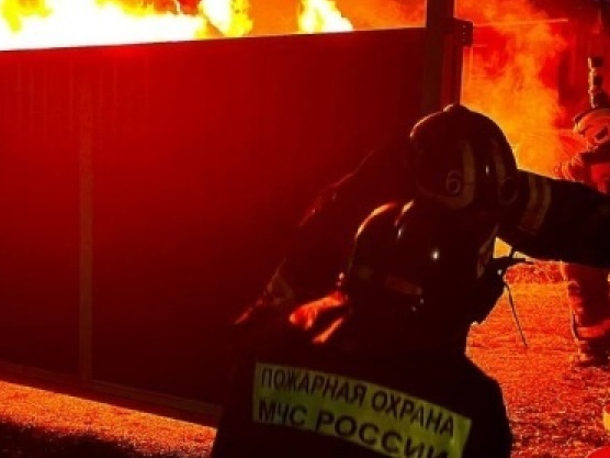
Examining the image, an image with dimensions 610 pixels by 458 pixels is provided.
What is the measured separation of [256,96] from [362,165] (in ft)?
7.08

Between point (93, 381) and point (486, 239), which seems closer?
point (486, 239)

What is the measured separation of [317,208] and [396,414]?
1174 millimetres

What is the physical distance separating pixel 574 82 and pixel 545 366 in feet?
91.1

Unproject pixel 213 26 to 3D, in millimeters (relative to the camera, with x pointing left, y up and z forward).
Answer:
(1014, 2211, 11153)

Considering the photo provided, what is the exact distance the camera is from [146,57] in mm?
5519

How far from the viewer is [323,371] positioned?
1930 millimetres

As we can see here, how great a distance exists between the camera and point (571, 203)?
2.89 metres

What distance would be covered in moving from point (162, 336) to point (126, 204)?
30.6 inches

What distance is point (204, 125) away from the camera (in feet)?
17.4

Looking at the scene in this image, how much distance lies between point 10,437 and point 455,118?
4.36 metres

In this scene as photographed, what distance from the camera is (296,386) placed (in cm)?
195

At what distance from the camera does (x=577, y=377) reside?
25.6 ft

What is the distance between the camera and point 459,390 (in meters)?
1.91

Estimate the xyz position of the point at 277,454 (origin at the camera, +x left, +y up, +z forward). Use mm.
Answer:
(55, -447, 1982)

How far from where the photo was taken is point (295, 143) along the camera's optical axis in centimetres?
494

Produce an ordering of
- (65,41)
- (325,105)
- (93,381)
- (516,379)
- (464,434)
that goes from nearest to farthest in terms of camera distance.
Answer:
(464,434) → (325,105) → (93,381) → (516,379) → (65,41)

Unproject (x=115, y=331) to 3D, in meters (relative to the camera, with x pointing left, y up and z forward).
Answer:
(1.10, -0.59, 5.77)

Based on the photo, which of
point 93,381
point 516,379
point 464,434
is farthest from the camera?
point 516,379

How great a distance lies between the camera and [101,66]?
570 cm

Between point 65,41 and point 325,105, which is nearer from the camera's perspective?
point 325,105

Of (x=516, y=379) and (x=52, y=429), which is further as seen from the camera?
(x=516, y=379)

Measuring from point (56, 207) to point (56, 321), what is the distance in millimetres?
709
